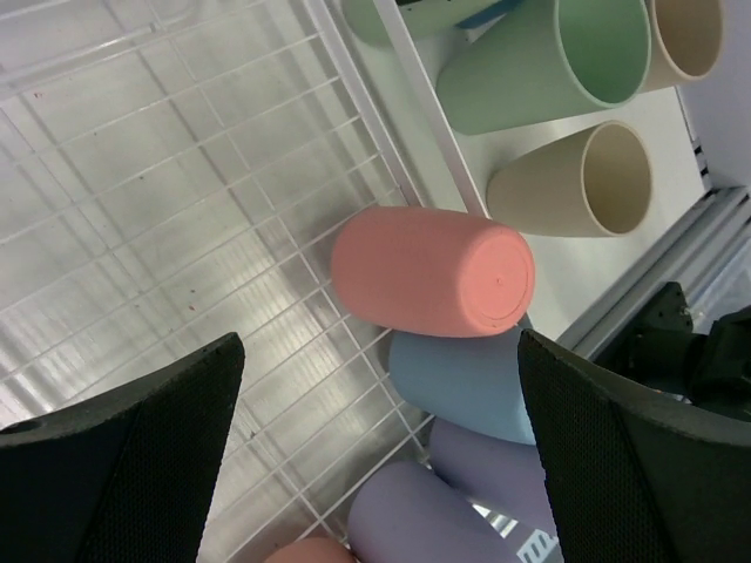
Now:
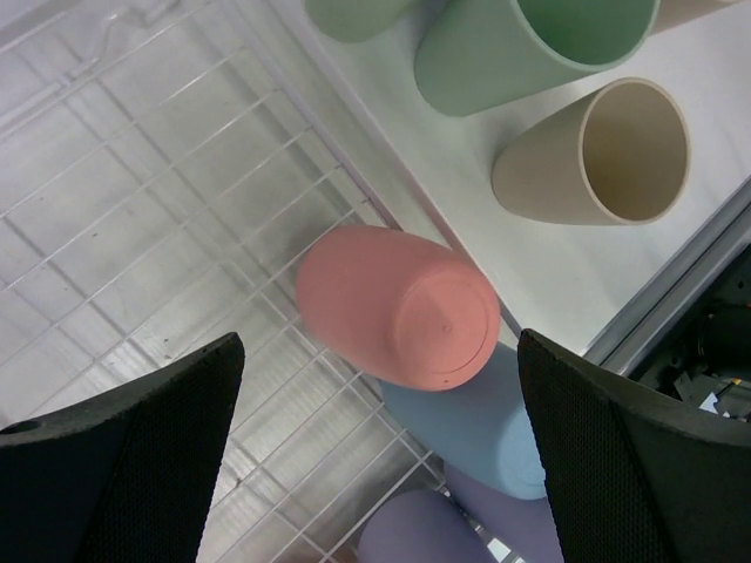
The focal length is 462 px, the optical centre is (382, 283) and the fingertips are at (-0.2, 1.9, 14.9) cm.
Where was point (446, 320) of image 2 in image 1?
[499, 275]
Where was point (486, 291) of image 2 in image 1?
[528, 255]
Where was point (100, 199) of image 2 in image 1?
[155, 148]
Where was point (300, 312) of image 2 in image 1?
[330, 278]
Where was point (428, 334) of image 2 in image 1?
[484, 285]
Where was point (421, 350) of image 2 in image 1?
[478, 297]
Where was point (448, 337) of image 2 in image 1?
[500, 289]
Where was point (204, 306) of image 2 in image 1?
[234, 266]
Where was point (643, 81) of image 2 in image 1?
[626, 126]
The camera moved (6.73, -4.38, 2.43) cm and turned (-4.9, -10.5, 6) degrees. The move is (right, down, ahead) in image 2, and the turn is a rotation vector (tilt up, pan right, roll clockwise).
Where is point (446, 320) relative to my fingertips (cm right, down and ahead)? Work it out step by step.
Same point in image 1: (499, 275)
Lens distortion: small
Corrected for the turn = (499, 275) rotated by (4.9, 10.5, -6) degrees = (592, 216)
Shift in x = 592 − 446 = 146 px
Pixels from centre = 592 − 382 = 210 px
Depth = (focal length × move right − pixels from centre × move ahead) / shift = (462 × 6.73 − 210 × 2.43) / 146 = (3109.26 − 510.3) / 146 = 2598.96 / 146 = 17.8 cm
Right of the camera = (x − centre x) × depth / focal length = (446 − 382) × 17.8 / 462 = 2.5 cm
Down from the camera = (y − centre y) × depth / focal length = (320 − 283) × 17.8 / 462 = 1.4 cm
From the fingertips = (right, down, depth) − fingertips = (2.5, 1.4, 17.8) − (-0.2, 1.9, 14.9) = (2.7, -0.5, 2.9) cm
Would closing now pinch that exact spot? no
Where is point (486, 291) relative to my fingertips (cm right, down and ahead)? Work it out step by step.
Same point in image 1: (528, 255)
Lens distortion: small
Corrected for the turn = (528, 255) rotated by (4.9, 10.5, -6) degrees = (624, 190)
Shift in x = 624 − 486 = 138 px
Pixels from centre = 624 − 382 = 242 px
Depth = (focal length × move right − pixels from centre × move ahead) / shift = (462 × 6.73 − 242 × 2.43) / 138 = (3109.26 − 588.06) / 138 = 2521.2 / 138 = 18.3 cm
Right of the camera = (x − centre x) × depth / focal length = (486 − 382) × 18.3 / 462 = 4.1 cm
Down from the camera = (y − centre y) × depth / focal length = (291 − 283) × 18.3 / 462 = 0.3 cm
From the fingertips = (right, down, depth) − fingertips = (4.1, 0.3, 18.3) − (-0.2, 1.9, 14.9) = (4.3, -1.6, 3.4) cm
Would closing now pinch that exact spot? no
